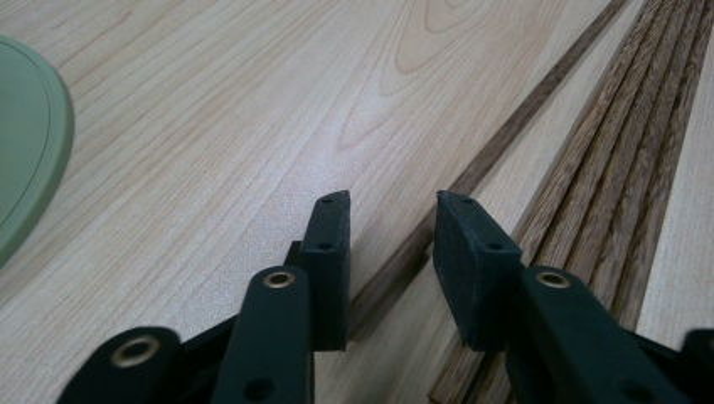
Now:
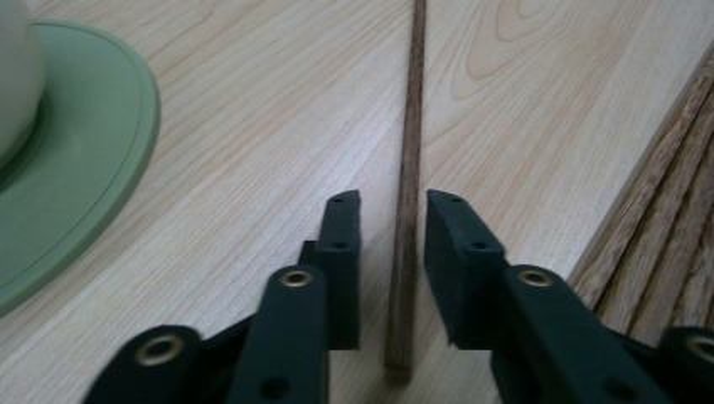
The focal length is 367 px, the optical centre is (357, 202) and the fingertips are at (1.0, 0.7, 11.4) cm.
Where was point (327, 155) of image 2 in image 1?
[252, 161]
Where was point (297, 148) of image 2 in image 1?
[221, 156]
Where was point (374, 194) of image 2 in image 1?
[301, 198]
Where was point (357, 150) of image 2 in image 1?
[284, 154]
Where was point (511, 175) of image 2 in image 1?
[437, 171]
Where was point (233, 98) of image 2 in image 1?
[153, 105]
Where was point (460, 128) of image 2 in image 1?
[388, 125]
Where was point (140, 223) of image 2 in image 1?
[52, 246]
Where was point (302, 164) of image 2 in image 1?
[226, 171]
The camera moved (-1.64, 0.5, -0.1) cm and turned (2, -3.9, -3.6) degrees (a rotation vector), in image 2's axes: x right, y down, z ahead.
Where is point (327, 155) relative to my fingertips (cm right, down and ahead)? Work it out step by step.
Same point in image 1: (252, 161)
Lens distortion: small
Without the rotation = (252, 161) rotated by (-2, 3.9, 3.6) degrees = (281, 169)
Disparity in x = 281 − 327 = -46 px
Pixels from centre = 281 − 357 = -76 px
Depth = (focal length × move right − pixels from centre × move ahead) ÷ disparity = (367 × (-1.64) − (-76) × (-0.1)) ÷ (-46) = (-601.88 − 7.6) ÷ (-46) = -609.48 ÷ (-46) = 13.2 cm
Right of the camera = (x − centre x) × depth ÷ focal length = (327 − 357) × 13.2 ÷ 367 = -1.1 cm
Down from the camera = (y − centre y) × depth ÷ focal length = (155 − 202) × 13.2 ÷ 367 = -1.7 cm
From the fingertips = (right, down, depth) − fingertips = (-1.1, -1.7, 13.2) − (1.0, 0.7, 11.4) = (-2.1, -2.4, 1.8) cm
Would the fingertips close on that exact spot? no
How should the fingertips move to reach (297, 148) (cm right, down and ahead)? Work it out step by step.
Same point in image 1: (221, 156)
Lens distortion: small
Without the rotation = (221, 156) rotated by (-2, 3.9, 3.6) degrees = (252, 162)
Disparity in x = 252 − 297 = -45 px
Pixels from centre = 252 − 357 = -105 px
Depth = (focal length × move right − pixels from centre × move ahead) ÷ disparity = (367 × (-1.64) − (-105) × (-0.1)) ÷ (-45) = (-601.88 − 10.5) ÷ (-45) = -612.38 ÷ (-45) = 13.6 cm
Right of the camera = (x − centre x) × depth ÷ focal length = (297 − 357) × 13.6 ÷ 367 = -2.2 cm
Down from the camera = (y − centre y) × depth ÷ focal length = (148 − 202) × 13.6 ÷ 367 = -2.0 cm
From the fingertips = (right, down, depth) − fingertips = (-2.2, -2.0, 13.6) − (1.0, 0.7, 11.4) = (-3.2, -2.7, 2.2) cm
Would the fingertips close on that exact spot? no
